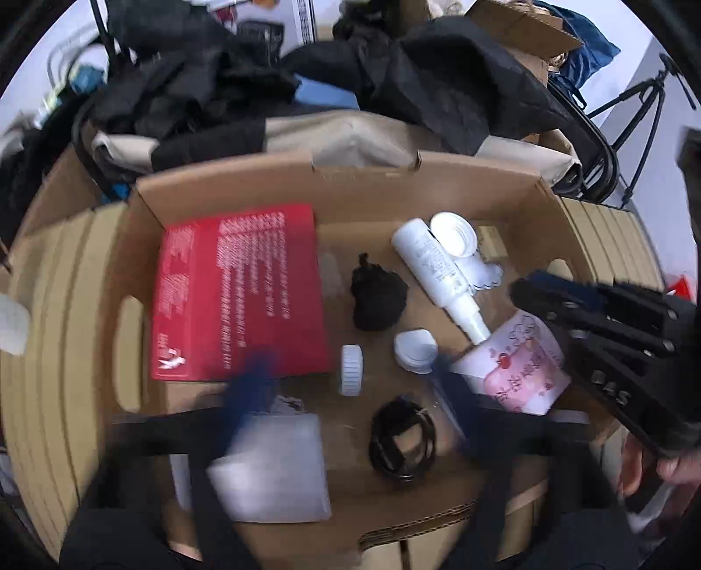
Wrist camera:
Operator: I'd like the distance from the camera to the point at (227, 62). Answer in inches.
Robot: 8.9 inches.
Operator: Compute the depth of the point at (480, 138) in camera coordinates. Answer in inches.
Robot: 9.1 inches.
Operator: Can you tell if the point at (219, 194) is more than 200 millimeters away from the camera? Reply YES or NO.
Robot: NO.
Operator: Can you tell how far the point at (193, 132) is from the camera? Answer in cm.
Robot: 24.9 centimeters.
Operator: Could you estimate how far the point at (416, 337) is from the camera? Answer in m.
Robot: 0.167 meters.
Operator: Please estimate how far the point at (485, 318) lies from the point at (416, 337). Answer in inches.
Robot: 2.6 inches.
